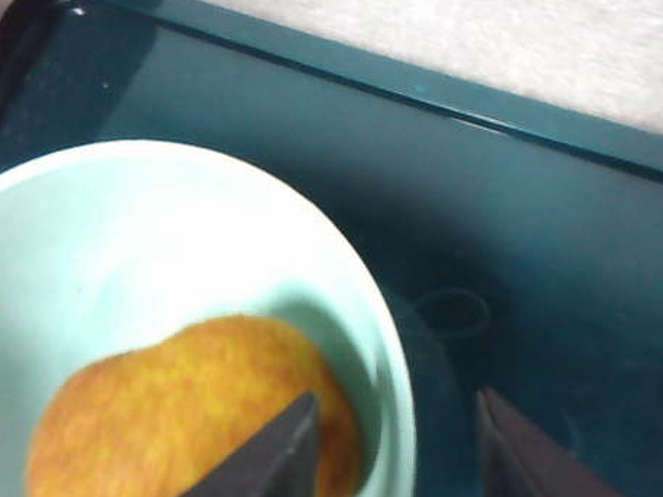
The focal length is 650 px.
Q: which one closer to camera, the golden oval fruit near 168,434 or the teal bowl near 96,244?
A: golden oval fruit
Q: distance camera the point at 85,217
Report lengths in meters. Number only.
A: 0.160
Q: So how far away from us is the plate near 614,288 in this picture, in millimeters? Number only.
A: 160
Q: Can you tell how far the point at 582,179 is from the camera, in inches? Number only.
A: 6.6
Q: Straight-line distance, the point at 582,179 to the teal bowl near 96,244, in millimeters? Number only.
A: 126
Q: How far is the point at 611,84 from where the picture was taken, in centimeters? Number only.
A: 17.6
